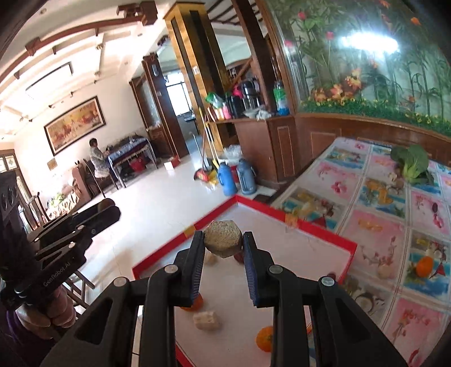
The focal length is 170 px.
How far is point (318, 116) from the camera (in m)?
1.062
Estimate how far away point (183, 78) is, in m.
1.855
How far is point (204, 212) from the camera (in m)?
1.672
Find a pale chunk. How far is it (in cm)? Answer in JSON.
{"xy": [206, 320], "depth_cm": 15.4}
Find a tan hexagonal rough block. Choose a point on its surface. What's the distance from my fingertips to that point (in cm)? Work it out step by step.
Where the fingertips would meet: pixel (224, 238), depth ≈ 12.9 cm
Tan hexagonal rough block: pixel (223, 243), depth ≈ 10.9 cm
Ahead = object depth - fingertip depth = 10.9 - 12.9 = -2.0 cm
Right of the fingertips ≈ -0.1 cm
Down from the fingertips ≈ -0.3 cm
Straight-line distance = √(ahead² + right² + down²) = √((-2.0)² + (-0.1)² + (-0.3)²) = 2.0 cm
